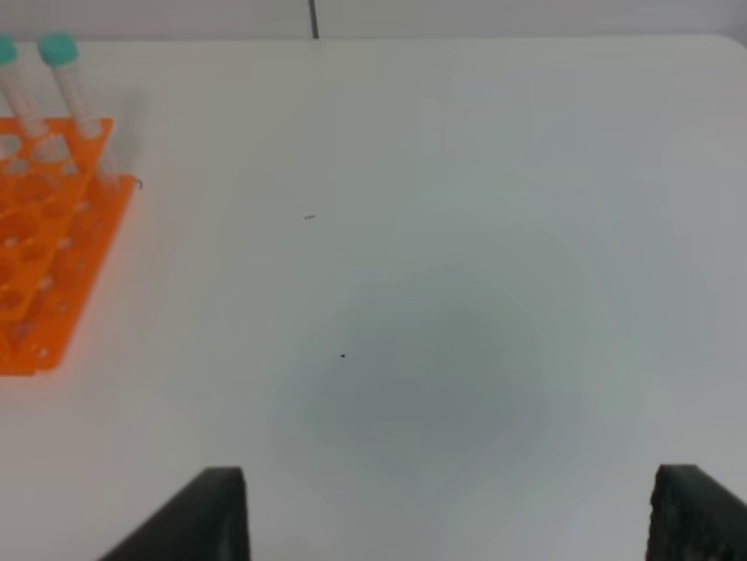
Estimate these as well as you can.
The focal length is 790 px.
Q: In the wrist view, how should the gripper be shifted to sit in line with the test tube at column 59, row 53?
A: 21.0 cm to the left, 4.0 cm up.
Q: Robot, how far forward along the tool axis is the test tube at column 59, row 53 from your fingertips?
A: 38.7 cm.
